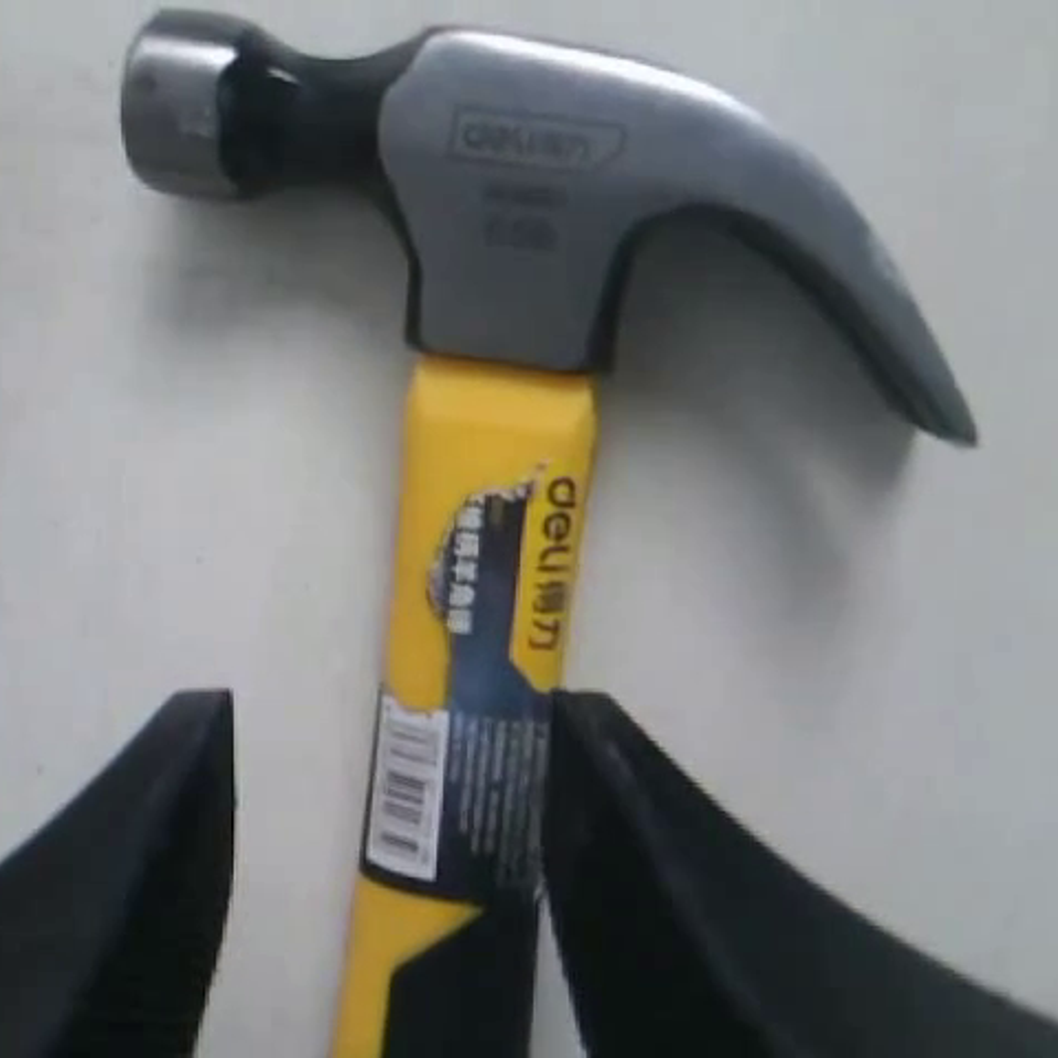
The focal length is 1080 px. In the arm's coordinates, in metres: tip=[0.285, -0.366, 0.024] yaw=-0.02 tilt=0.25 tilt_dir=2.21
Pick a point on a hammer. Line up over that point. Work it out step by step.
Hammer: at (494, 541)
Where the gripper would land: (420, 711)
Offset right in the picture ≈ 0.010 m
Offset up in the picture ≈ 0.022 m
Picture right, in the arm's axes = (cos(yaw), sin(yaw)) = (cos(-0.02), sin(-0.02)) = (1.000, -0.020)
Picture up, in the arm's axes = (-sin(yaw), cos(yaw)) = (0.020, 1.000)
Move = offset right * picture right + offset up * picture up = 0.010 * (1.000, -0.020) + 0.022 * (0.020, 1.000) = (0.010, 0.022) m
New position = tip + move = (0.285, -0.366) + (0.010, 0.022) = (0.295, -0.344) m
Distance to move = sqrt(0.010^2 + 0.022^2) = 0.024 m
Lined up already (within 0.02 m)? 0.024 >= 0.02, so no
